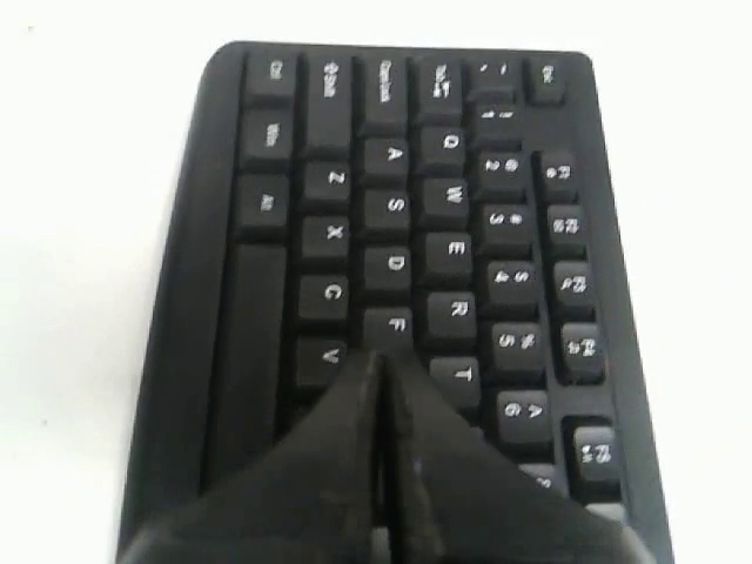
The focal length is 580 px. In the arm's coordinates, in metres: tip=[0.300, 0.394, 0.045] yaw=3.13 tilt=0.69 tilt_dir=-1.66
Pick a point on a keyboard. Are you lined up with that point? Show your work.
Keyboard: at (377, 196)
Where the gripper would land if lowered vertically: (362, 433)
Offset right in the image ≈ 0.002 m
Offset up in the image ≈ 0.071 m
Image right, in the arm's axes = (cos(yaw), sin(yaw)) = (cos(3.13), sin(3.13)) = (-1.000, 0.012)
Image up, in the arm's axes = (-sin(yaw), cos(yaw)) = (-0.012, -1.000)
Move = offset right × image right + offset up × image up = 0.002 × (-1.000, 0.012) + 0.071 × (-0.012, -1.000) = (-0.003, -0.071) m
Target = tip + move = (0.300, 0.394) + (-0.003, -0.071) = (0.297, 0.323) m
Distance to move = √((-0.003)² + (-0.071)²) = 0.071 m
Lined up (within 0.02 m)? 0.071 ≥ 0.02, so no
